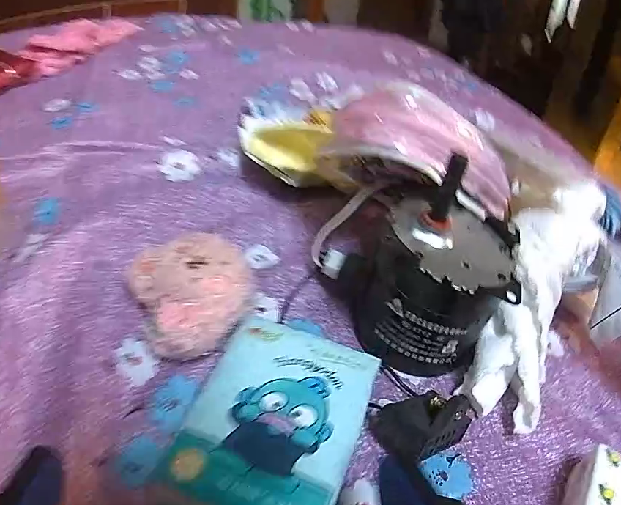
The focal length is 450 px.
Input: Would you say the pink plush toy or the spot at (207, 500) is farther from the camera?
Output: The pink plush toy.
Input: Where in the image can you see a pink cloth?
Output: (80, 39)
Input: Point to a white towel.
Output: (529, 291)
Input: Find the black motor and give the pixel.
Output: (427, 284)
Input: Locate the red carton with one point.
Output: Not in this picture.
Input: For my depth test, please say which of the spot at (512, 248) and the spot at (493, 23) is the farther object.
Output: The spot at (493, 23).
